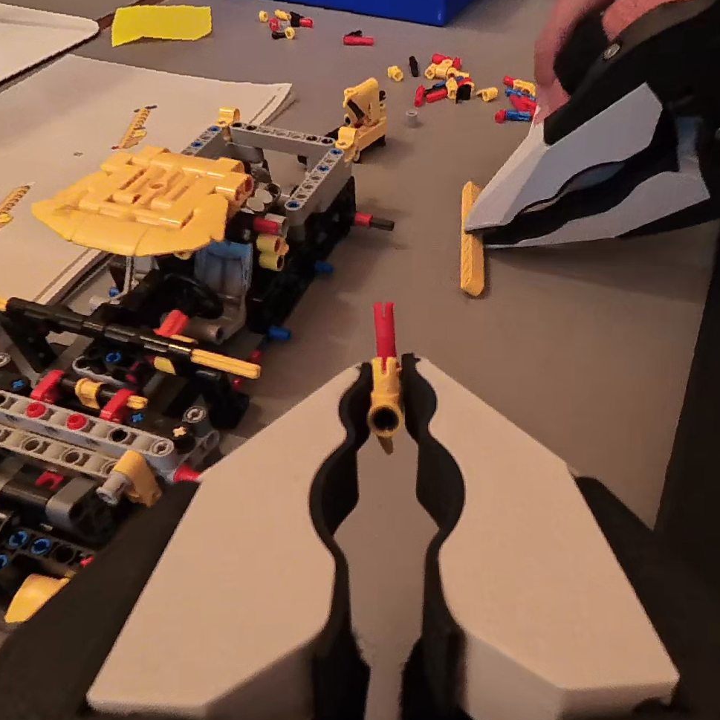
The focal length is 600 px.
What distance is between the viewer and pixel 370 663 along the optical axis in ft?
0.542

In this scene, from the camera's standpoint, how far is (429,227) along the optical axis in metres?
0.319

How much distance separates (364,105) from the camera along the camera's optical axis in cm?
35.3

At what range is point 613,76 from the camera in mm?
213

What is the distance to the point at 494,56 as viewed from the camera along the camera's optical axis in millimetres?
475

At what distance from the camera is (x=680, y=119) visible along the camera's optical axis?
24.1 centimetres

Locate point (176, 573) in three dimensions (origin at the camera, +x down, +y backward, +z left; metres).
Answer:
(0.029, -0.078, 0.023)

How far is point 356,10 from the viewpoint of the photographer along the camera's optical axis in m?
0.547

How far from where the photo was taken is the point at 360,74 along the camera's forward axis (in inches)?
18.03

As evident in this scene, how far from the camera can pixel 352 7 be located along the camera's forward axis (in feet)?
1.791

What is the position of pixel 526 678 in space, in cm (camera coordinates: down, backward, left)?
(3.6, -6.2, -1.9)

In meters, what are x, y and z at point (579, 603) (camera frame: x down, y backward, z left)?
(0.031, -0.070, -0.028)
